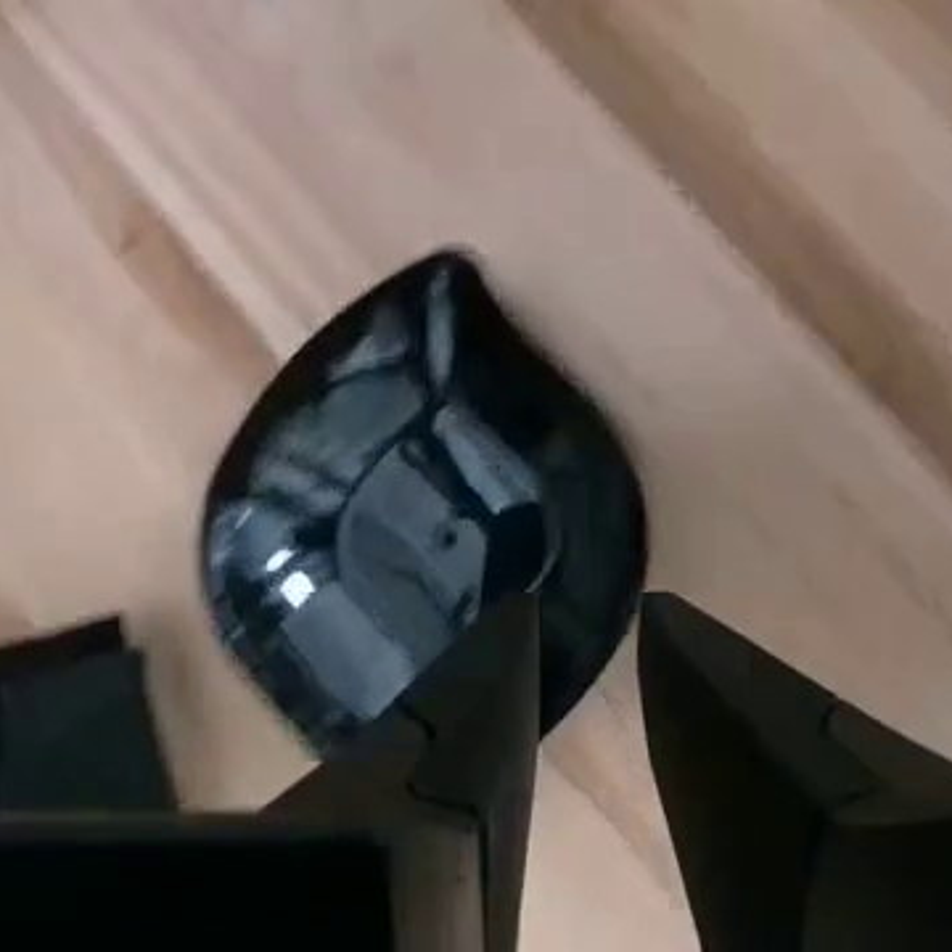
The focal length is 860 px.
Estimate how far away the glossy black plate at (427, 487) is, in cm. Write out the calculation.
Physical span ~ 8.4 cm
Edge pixels: (257, 680), (588, 399)
Span in the image = sqrt((588 - 257)**2 + (680 - 399)**2) = 434 px
Distance from the camera = focal length * physical span / span in the image = 860 * 8.4 / 434 = 16.6 cm
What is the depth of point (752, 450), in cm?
17.1
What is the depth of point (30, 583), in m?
0.215
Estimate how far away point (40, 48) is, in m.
0.210
